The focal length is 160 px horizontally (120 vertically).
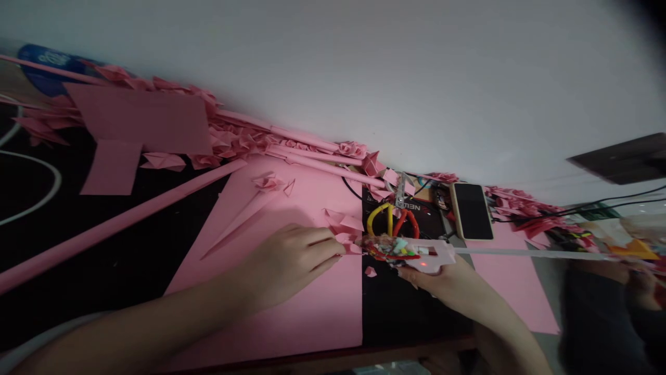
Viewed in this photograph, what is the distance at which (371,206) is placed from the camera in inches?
12.07

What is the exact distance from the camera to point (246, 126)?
0.234 meters

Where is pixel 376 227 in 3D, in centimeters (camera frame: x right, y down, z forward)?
(8.2, 10.0, 31.1)

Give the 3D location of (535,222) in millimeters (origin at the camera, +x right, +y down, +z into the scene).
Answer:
(576, 131, 467)

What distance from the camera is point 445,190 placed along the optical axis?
1.323ft

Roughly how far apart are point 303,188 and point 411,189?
0.793 feet

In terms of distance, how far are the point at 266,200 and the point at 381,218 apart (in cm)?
21.1

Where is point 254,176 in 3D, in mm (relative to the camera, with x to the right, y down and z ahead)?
(-121, -23, 251)

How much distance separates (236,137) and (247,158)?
0.042 m

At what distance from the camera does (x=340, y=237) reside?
9.31 inches

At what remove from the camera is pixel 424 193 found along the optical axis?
41.1cm

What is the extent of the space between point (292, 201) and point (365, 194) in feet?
0.477

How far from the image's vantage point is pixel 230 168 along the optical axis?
232mm

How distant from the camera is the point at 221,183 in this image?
0.751 feet

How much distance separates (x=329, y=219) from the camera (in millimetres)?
261

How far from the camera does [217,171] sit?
0.221 metres

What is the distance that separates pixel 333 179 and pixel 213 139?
194 mm

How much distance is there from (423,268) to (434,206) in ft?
0.781
